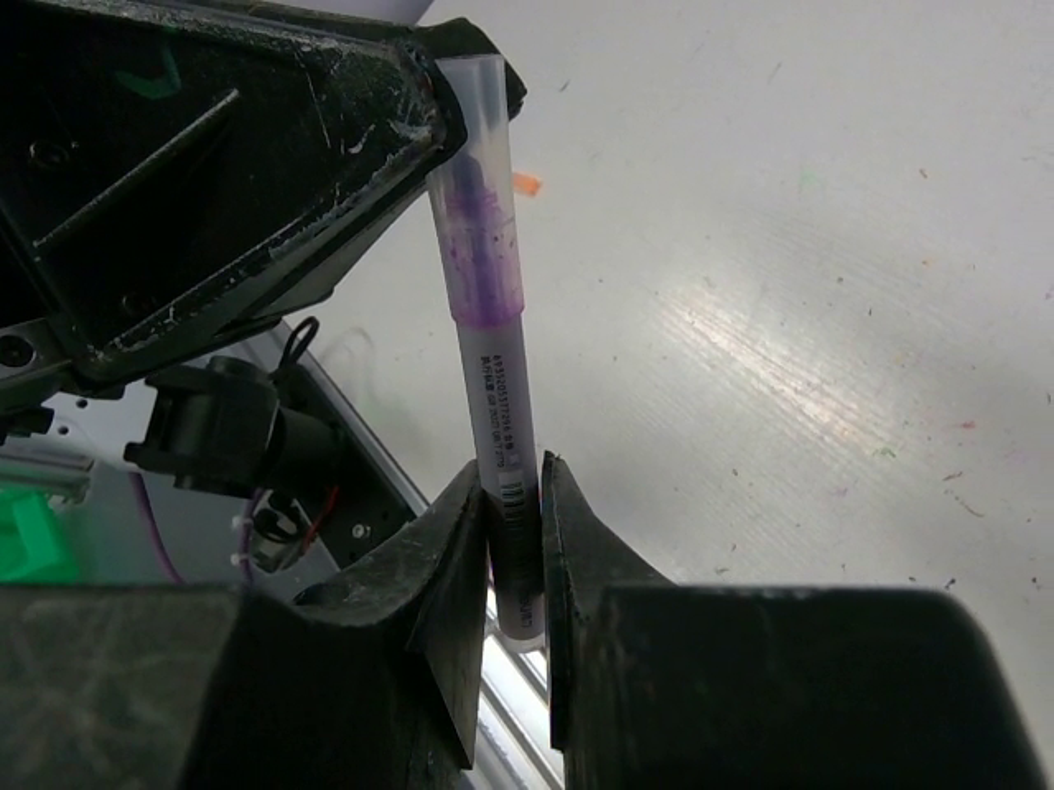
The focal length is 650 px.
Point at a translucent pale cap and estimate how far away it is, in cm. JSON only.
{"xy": [470, 190], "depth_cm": 9.6}
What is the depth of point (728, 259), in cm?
41.0
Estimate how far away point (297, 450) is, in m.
0.466
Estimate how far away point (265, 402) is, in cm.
42.7
